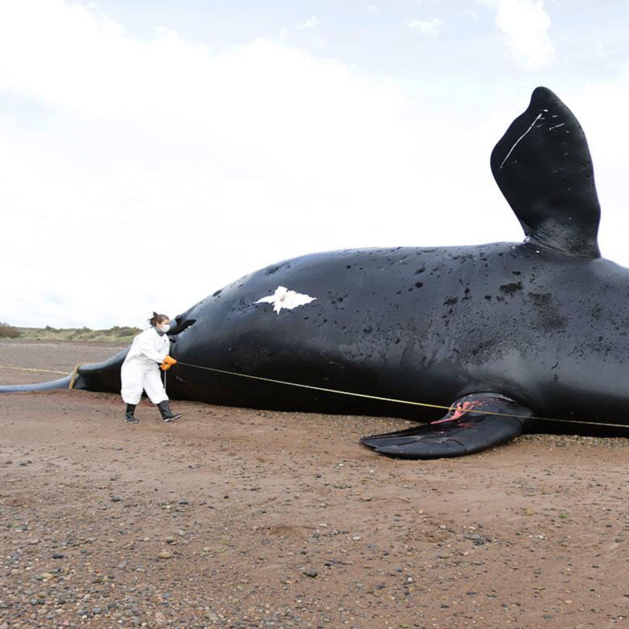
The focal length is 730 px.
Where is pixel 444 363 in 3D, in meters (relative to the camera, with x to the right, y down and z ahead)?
(1.42, 0.54, 7.98)

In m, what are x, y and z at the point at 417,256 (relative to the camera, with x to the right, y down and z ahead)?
(1.28, -0.72, 9.04)

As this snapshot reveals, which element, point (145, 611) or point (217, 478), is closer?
point (145, 611)

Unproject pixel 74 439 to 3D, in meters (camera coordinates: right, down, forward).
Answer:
(-2.35, 1.23, 7.16)

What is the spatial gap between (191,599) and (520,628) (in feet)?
4.83

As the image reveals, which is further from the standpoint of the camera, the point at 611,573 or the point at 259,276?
the point at 259,276

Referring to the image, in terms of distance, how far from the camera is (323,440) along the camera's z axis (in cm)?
723

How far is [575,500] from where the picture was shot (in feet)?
15.8

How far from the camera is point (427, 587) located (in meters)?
3.50

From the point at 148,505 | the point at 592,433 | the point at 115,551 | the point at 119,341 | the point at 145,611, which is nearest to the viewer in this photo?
the point at 145,611

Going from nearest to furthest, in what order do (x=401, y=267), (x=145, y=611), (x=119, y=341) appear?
(x=145, y=611)
(x=401, y=267)
(x=119, y=341)

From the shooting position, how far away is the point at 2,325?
50.3 m

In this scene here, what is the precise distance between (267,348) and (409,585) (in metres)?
5.73

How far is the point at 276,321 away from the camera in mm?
9117

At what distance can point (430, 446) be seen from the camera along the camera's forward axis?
249 inches

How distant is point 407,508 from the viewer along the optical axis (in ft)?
15.2

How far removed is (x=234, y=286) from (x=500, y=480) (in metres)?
5.51

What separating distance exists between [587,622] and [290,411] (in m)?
6.23

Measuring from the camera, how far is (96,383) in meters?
11.5

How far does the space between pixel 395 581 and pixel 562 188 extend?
5790 mm

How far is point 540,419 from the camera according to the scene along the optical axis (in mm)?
7586

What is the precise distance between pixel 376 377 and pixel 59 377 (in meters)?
10.1

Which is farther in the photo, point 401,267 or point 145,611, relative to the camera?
point 401,267
